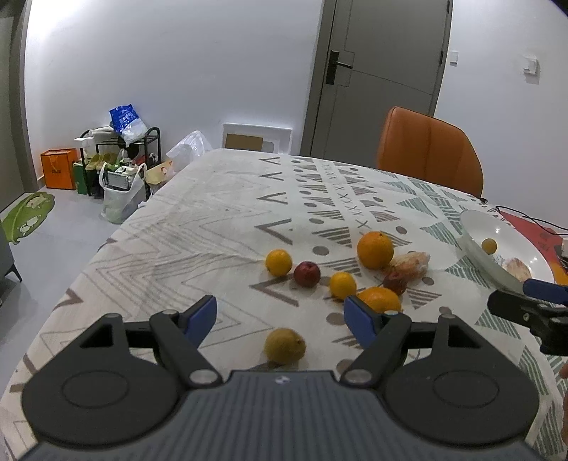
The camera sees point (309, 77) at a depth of 1.43 metres.
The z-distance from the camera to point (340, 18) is 1.19 metres.
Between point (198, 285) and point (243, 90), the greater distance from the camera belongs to point (243, 90).
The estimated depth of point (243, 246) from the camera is 0.27 metres.
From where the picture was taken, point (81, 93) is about 1.38 metres away.
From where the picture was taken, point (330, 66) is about 1.38 metres away.
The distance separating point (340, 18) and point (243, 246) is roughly 1.69 metres.
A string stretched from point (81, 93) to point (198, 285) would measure 2.22 metres.
